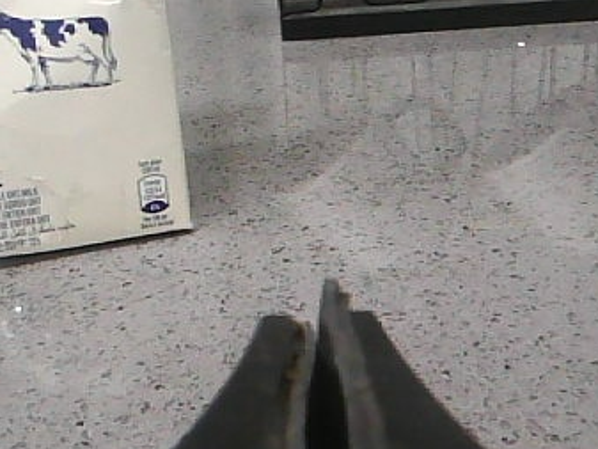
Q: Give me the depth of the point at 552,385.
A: I'd say 23.7 centimeters.
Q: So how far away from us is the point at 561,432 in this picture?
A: The depth is 22.1 centimeters.
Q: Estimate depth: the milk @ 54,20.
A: About 27.3 centimeters from the camera.
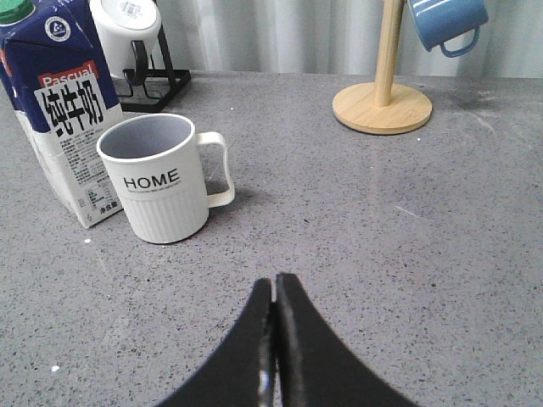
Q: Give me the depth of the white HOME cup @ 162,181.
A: I'd say 34.1 centimeters.
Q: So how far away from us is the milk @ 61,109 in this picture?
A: The depth is 34.4 centimeters.
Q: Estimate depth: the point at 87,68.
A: About 34.6 centimeters from the camera.
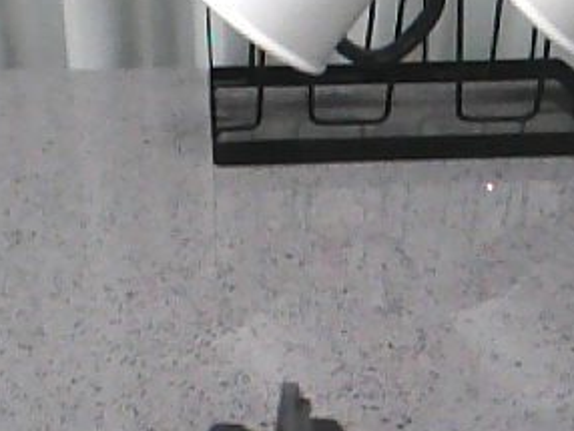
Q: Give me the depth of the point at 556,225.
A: I'd say 46.3 centimeters.
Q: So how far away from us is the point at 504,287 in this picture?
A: The depth is 41.0 centimeters.
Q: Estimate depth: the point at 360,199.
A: About 48.7 centimeters from the camera.
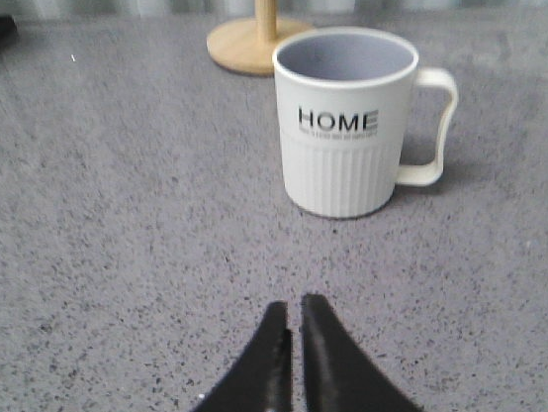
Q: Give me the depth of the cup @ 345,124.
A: I'd say 25.8 centimeters.
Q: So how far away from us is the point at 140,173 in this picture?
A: The depth is 36.0 centimeters.
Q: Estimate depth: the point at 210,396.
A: About 7.6 centimeters from the camera.
